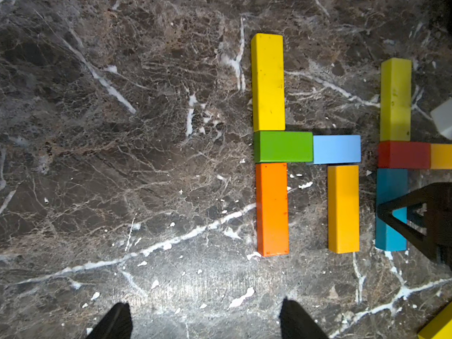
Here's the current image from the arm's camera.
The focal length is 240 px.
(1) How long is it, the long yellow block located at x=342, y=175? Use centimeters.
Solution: 9.0 cm end to end.
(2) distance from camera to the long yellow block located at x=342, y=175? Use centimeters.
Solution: Roughly 25.9 cm from the viewpoint.
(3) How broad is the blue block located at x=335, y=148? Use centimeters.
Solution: Around 2.9 cm, I'd say.
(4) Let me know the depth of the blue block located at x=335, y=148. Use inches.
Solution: About 10.1 in from the camera.
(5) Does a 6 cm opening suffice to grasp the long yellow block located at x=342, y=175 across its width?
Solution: yes
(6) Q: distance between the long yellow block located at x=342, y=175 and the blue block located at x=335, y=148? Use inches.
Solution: That's roughly 1.1 in.
